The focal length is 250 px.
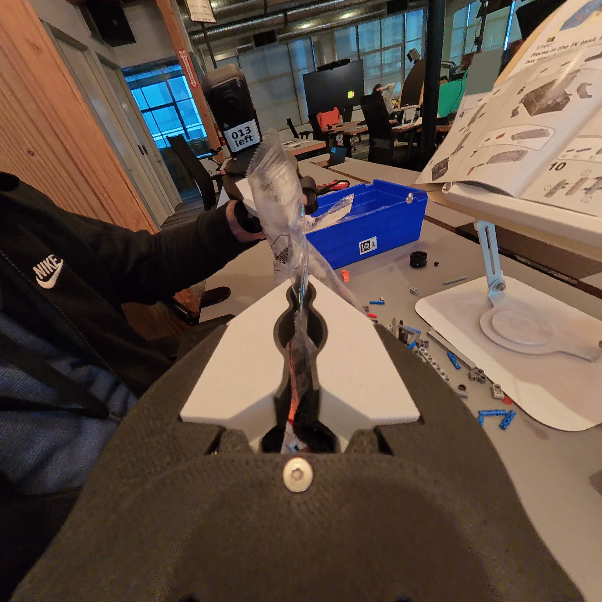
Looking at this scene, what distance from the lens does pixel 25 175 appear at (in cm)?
50.4

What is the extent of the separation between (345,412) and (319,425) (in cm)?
16.1

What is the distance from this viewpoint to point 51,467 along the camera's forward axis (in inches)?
8.41

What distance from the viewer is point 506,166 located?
9.26 inches

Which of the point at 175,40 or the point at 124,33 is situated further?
the point at 124,33

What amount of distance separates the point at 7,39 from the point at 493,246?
828 mm

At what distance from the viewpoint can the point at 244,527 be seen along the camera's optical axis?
43 millimetres

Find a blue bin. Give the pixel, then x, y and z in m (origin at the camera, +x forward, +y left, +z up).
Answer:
(374, 221), at (0.503, -0.146, 0.158)

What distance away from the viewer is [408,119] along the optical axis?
275.0 centimetres

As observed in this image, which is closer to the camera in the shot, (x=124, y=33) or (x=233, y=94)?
(x=233, y=94)

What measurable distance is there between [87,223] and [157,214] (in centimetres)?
470.8

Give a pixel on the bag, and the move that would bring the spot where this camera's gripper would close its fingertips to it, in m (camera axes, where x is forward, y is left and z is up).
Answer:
(280, 202), offset (-0.025, 0.011, 0.035)

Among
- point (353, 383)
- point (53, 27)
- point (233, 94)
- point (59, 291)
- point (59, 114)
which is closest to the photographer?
point (353, 383)

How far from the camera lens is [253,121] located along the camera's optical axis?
0.294 meters

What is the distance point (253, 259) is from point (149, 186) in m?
4.741

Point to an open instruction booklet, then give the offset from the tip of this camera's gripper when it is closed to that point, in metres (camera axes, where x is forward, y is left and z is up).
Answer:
(537, 130), offset (0.071, -0.209, 0.136)

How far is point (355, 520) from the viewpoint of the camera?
4.4 cm

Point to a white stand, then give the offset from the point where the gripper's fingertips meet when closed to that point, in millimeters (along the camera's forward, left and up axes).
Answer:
[521, 342], offset (148, -262, -64)

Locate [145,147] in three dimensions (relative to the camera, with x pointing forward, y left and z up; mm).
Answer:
(4687, 2877, 2842)

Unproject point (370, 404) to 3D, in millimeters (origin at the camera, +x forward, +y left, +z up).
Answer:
(67, -18, -27)

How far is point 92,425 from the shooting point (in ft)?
0.842
